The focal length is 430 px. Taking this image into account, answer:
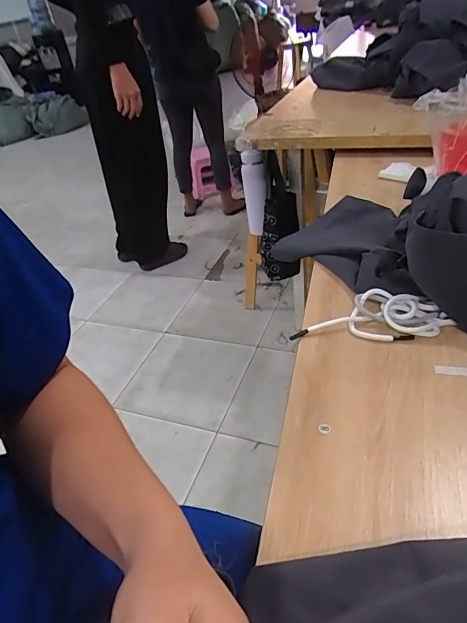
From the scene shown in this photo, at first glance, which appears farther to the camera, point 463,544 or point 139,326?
point 139,326

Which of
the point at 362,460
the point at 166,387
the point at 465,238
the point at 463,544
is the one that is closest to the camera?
the point at 463,544

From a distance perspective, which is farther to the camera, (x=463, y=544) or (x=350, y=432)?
(x=350, y=432)

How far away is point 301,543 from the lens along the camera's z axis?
32.5 centimetres

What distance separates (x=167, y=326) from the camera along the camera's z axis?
1.847m

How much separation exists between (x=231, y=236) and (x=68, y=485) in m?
2.192

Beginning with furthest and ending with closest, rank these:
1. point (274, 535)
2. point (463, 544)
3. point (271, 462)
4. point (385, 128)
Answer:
point (271, 462) > point (385, 128) > point (274, 535) > point (463, 544)

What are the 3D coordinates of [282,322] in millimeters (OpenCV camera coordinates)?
(193, 44, 1693)

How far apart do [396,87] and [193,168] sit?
182.2 centimetres

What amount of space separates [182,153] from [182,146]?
0.074 m

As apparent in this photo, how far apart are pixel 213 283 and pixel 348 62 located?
1.051m

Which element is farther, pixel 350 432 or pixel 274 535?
pixel 350 432

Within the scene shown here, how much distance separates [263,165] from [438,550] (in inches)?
45.19

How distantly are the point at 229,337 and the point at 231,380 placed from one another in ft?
0.717

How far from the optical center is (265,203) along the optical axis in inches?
50.06

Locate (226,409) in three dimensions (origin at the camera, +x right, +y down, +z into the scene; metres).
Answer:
(-0.022, 0.326, 1.427)

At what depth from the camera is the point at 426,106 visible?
73.1 centimetres

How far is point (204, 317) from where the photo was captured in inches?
72.58

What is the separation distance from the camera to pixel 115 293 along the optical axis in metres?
2.142

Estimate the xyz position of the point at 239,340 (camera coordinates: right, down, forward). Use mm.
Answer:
(24, 115, 1676)

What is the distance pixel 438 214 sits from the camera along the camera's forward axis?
0.497 m

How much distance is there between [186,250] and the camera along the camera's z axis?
7.349ft

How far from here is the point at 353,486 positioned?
35.7cm
